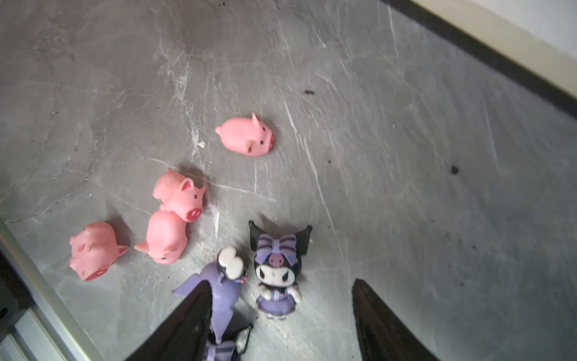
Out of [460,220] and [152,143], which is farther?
[152,143]

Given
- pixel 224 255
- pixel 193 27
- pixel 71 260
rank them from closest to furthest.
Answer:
pixel 224 255
pixel 71 260
pixel 193 27

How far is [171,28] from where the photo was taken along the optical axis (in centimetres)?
22.5

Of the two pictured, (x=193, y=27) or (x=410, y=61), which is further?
(x=193, y=27)

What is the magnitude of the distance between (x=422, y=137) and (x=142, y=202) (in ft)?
0.891

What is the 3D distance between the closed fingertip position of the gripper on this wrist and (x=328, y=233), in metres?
0.095

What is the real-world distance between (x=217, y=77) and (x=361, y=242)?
0.205m

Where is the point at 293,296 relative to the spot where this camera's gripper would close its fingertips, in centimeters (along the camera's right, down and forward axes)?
(1.0, 3.9, 6.5)

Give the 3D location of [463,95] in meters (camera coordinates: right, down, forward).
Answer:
(0.163, -0.067, 0.181)

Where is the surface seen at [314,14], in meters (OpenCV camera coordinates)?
(0.034, -0.154, 0.208)

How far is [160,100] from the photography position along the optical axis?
214 millimetres

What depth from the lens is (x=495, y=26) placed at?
12.6cm

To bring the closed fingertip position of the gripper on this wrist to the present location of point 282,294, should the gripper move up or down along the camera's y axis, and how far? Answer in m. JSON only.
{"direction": "down", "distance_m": 0.035}

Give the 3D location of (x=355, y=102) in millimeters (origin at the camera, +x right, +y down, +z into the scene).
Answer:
(69, -64, 191)

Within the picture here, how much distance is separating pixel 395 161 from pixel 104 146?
0.291 meters

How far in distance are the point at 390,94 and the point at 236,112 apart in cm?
14.8

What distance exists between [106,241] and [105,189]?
5.5cm

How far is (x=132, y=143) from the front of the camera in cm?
21.1

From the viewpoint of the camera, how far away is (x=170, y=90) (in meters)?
0.215

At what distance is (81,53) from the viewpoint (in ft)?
0.766

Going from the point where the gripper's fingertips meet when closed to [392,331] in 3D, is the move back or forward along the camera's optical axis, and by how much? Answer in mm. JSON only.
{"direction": "back", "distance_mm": 30}

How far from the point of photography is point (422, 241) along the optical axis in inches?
6.68

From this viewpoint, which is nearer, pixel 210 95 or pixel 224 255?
pixel 224 255

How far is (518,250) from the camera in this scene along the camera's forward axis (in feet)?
0.530

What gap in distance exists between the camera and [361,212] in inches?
7.00

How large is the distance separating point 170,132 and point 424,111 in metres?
0.245

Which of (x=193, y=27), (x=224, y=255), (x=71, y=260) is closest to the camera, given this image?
(x=224, y=255)
